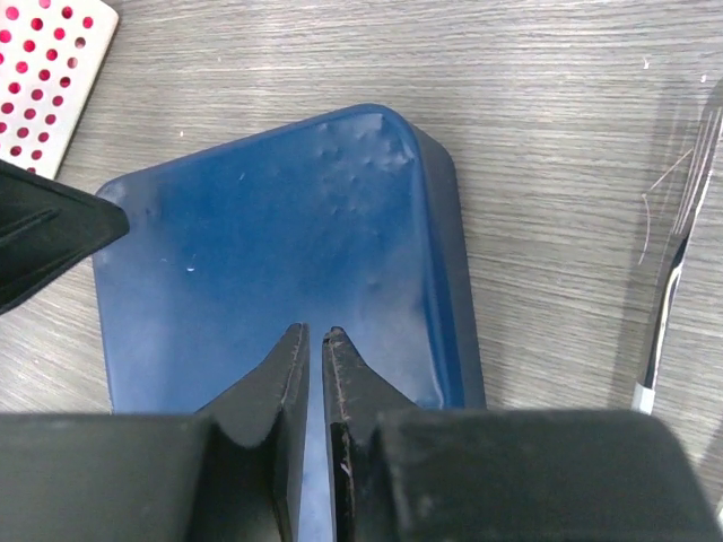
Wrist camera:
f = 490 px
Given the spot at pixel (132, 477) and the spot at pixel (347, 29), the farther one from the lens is the spot at pixel (347, 29).
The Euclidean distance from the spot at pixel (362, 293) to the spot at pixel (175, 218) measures 4.2 inches.
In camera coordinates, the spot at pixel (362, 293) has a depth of 7.6 inches.
